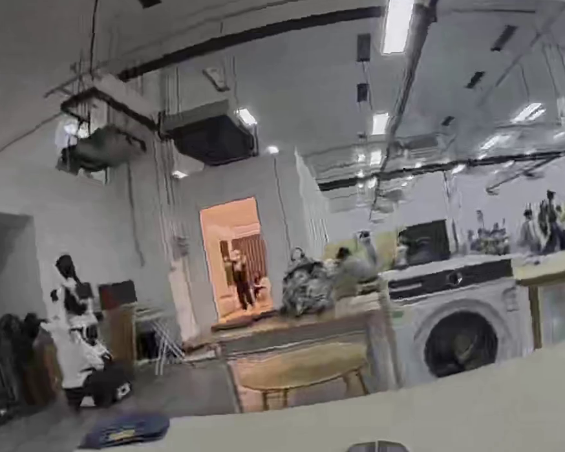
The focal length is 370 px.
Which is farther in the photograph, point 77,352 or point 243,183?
point 243,183

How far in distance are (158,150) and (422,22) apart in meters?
4.852

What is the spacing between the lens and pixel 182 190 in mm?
7084

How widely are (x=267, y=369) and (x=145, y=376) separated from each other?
3.168m

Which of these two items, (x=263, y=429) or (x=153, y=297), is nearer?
(x=263, y=429)

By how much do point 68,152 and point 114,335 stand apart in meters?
3.022

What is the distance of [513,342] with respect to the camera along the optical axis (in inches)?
53.38

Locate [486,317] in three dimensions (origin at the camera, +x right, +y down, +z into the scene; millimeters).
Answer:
(878, 388, 1388)

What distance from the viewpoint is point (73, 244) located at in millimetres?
5146

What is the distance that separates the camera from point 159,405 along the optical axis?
118.86 inches

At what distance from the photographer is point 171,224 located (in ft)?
21.784

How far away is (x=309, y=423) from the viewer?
0.872m

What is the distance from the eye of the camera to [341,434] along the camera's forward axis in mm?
759

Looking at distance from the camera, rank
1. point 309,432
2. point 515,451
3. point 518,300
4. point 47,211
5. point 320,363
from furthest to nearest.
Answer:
point 47,211 > point 320,363 > point 518,300 > point 309,432 > point 515,451

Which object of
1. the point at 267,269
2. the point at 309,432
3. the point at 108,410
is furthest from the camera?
the point at 267,269

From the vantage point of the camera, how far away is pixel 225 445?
0.822 m

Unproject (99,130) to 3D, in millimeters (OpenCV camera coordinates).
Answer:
(-2899, -1526, 5349)

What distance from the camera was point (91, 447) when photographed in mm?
867

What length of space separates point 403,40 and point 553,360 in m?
4.189

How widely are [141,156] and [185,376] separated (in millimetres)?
4137

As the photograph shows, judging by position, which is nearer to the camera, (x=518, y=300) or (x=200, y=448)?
(x=200, y=448)

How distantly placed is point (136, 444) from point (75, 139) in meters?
5.825

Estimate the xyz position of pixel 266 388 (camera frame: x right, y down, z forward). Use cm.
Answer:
(-10.1, 77.4, 167.3)
